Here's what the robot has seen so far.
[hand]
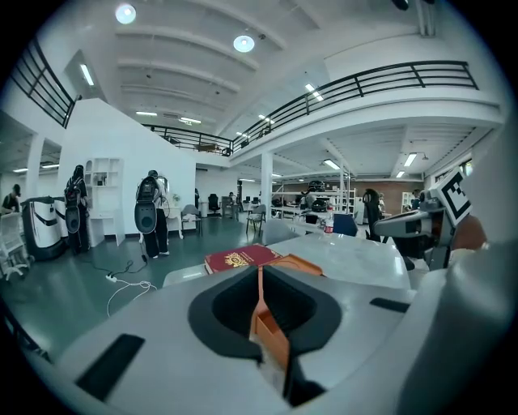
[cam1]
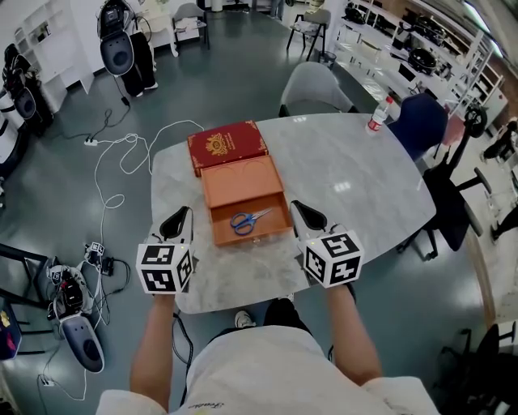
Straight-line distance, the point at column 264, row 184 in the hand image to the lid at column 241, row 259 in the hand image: 3.2 m.
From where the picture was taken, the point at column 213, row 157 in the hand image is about 4.6 m away.
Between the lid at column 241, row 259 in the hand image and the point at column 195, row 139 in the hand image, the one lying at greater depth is the point at column 195, row 139 in the hand image.
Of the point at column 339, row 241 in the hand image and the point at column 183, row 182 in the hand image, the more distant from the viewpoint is the point at column 183, row 182 in the hand image.
